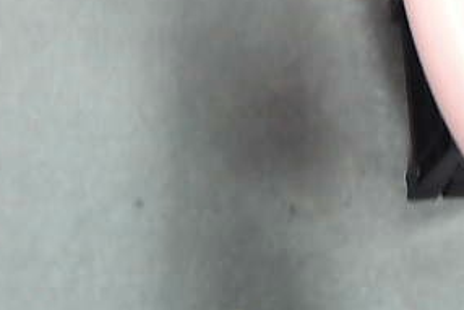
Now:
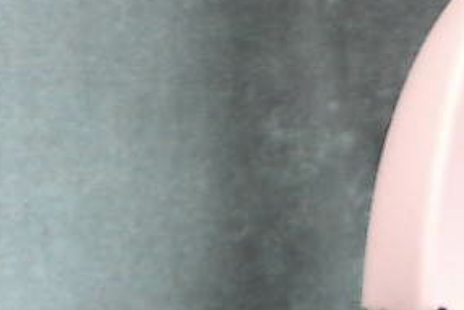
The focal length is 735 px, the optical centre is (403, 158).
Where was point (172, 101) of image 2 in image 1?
out of view
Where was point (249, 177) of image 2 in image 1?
[297, 27]
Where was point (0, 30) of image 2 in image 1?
out of view
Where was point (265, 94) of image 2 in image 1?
out of view
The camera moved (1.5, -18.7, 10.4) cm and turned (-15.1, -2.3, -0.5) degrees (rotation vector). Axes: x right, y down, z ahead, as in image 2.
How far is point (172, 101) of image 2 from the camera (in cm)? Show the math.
In image 1: out of view, so can't triangulate
Depth by eye ≈ 27.5 cm
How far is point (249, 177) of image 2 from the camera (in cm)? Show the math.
In image 1: (297, 27)
Lens distortion: small
Without the rotation = (297, 27) rotated by (15.1, 2.3, 0.5) degrees = (321, -188)
Parallax in y = -188 − 177 = -365 px
Pixels from centre = -188 − 158 = -346 px
Depth = (focal length × move down − pixels from centre × move ahead) ÷ parallax = (735 × (-18.7) − (-346) × 10.4) ÷ (-365) = (-13744.5 − (-3598.4)) ÷ (-365) = -10146.1 ÷ (-365) = 27.8 cm
